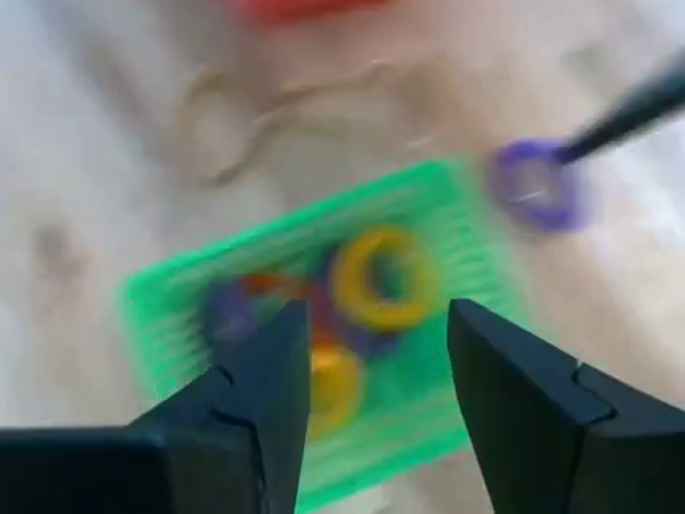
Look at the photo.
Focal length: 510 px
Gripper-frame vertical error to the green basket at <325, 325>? 3.1 inches down
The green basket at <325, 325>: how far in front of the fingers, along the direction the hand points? 5.1 inches
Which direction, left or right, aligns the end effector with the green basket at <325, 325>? Left
